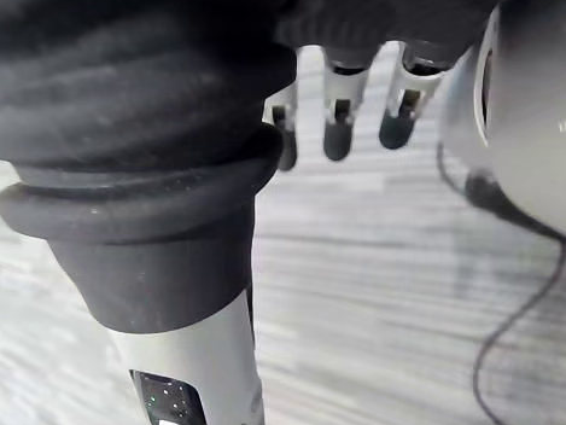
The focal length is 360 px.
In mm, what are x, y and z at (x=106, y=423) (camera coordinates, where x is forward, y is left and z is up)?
(1173, 541, -652)

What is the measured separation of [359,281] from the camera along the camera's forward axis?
2.232 ft

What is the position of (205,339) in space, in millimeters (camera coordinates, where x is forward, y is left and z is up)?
(71, 14, -24)

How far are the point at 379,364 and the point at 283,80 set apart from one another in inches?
26.70

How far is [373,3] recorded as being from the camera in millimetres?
81

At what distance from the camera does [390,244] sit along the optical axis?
64.8 centimetres

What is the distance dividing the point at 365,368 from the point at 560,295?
0.343m

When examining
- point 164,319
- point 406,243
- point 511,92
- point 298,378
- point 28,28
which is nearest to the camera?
point 28,28

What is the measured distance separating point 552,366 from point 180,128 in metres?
0.636

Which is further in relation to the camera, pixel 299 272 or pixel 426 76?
pixel 299 272

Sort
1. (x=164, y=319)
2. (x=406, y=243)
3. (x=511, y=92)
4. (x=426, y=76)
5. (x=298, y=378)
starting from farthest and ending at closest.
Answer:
1. (x=298, y=378)
2. (x=406, y=243)
3. (x=426, y=76)
4. (x=511, y=92)
5. (x=164, y=319)

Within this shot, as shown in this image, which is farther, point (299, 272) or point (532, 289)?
point (299, 272)

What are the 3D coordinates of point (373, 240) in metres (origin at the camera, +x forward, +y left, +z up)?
(0.667, -0.170, -0.053)

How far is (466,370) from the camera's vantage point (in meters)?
0.559

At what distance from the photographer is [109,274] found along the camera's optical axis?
0.206ft

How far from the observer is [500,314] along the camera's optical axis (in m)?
0.535

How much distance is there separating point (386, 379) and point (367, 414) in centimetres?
8.0

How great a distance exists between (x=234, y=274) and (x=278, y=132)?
29 mm

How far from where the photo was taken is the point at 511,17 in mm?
99

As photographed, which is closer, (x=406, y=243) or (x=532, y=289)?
(x=532, y=289)

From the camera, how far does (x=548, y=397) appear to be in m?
0.492

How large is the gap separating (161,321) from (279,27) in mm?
54

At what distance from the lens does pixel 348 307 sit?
0.692 m
